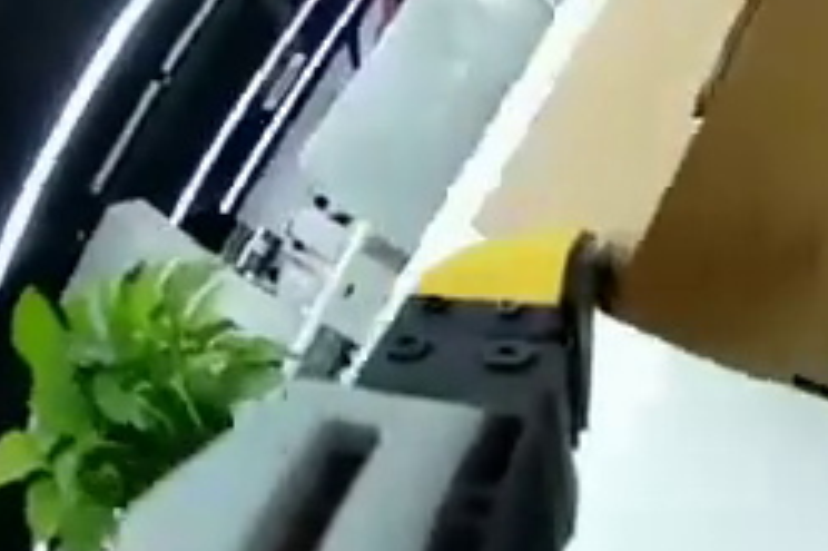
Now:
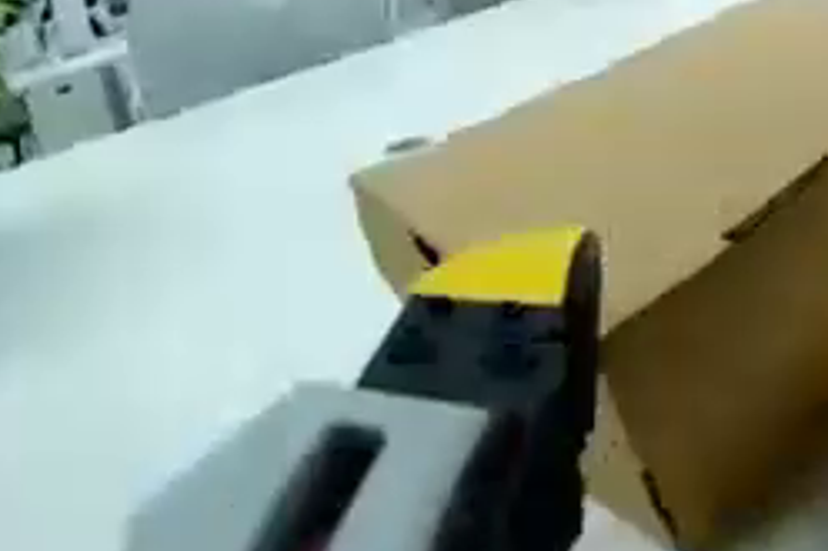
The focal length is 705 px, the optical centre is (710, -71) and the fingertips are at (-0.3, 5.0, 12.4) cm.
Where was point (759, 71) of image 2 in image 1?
out of view
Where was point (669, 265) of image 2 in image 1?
[669, 175]
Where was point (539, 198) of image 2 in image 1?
[588, 156]
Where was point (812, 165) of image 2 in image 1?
out of view
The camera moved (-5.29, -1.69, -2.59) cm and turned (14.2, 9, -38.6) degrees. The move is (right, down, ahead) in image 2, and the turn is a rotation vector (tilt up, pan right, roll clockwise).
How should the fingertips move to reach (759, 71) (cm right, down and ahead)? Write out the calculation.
In image 1: out of view, so can't triangulate
Depth by eye ≈ 25.4 cm
Right of the camera = (x - centre x) × depth / focal length = (759 - 710) × 25.4 / 705 = 1.8 cm
Down from the camera = (y - centre y) × depth / focal length = (71 - (-71)) × 25.4 / 705 = 5.1 cm
From the fingertips = (right, down, depth) - fingertips = (1.8, 5.1, 25.4) - (-0.3, 5.0, 12.4) = (2.1, 0.1, 13.0) cm
Between the fingers? no
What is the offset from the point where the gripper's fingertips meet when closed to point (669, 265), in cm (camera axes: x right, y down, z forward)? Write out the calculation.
In image 1: (669, 175)
Lens distortion: noticeable, but triangulation still works here
With the camera's turn undone = (669, 175) rotated by (-14.2, -9, 38.6) degrees = (319, 259)
Disparity in x = 319 - 669 = -350 px
Pixels from centre = 319 - 710 = -391 px
Depth = (focal length × move right - pixels from centre × move ahead) / disparity = (705 × (-5.29) - (-391) × (-2.59)) / (-350) = (-3729.45 - 1012.69) / (-350) = -4742.14 / (-350) = 13.5 cm
Right of the camera ≈ -0.9 cm
Down from the camera ≈ 7.0 cm
From the fingertips = (right, down, depth) - fingertips = (-0.9, 7.0, 13.5) - (-0.3, 5.0, 12.4) = (-0.6, 2.0, 1.1) cm
Between the fingers? no
